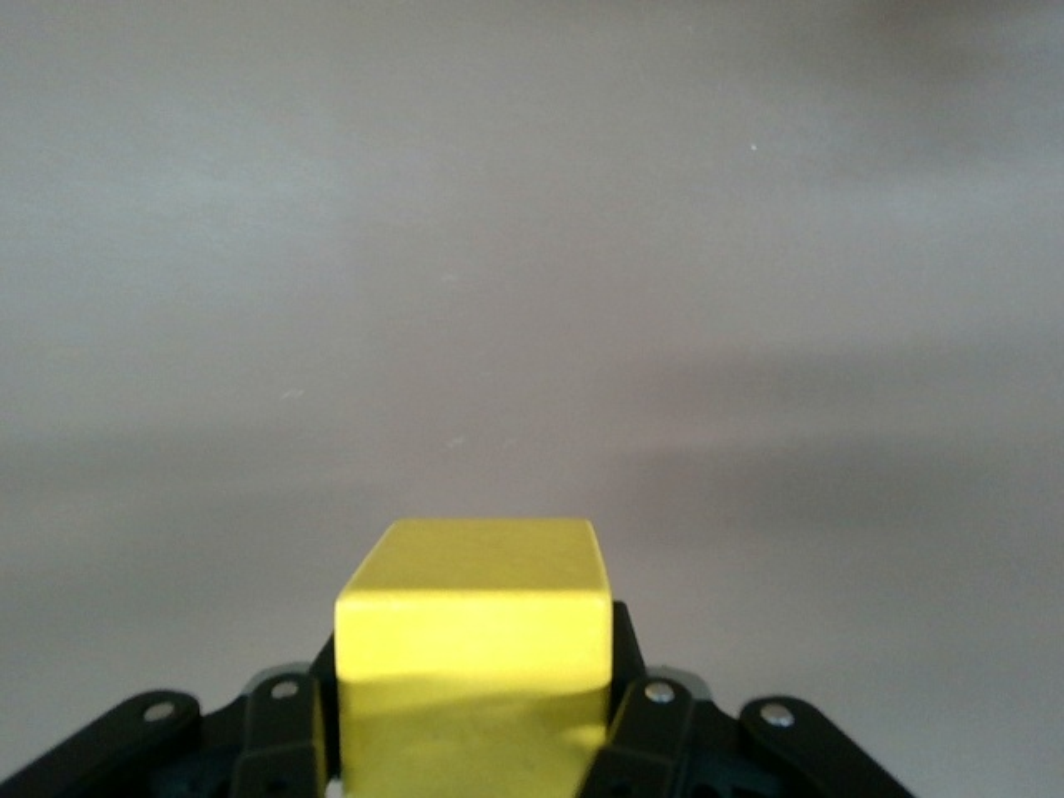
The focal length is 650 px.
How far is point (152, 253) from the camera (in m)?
0.34
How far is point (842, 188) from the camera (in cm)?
32.9
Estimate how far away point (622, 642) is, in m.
0.13
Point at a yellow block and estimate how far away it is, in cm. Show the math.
Position in the image: (474, 647)
Opposite edges: (336, 658), (610, 658)
Size in the image = 610 - 336 = 274 px
Physical size: about 5.1 cm
Depth = focal length * physical size / size in the image = 650 * 5.1 / 274 = 12.1 cm
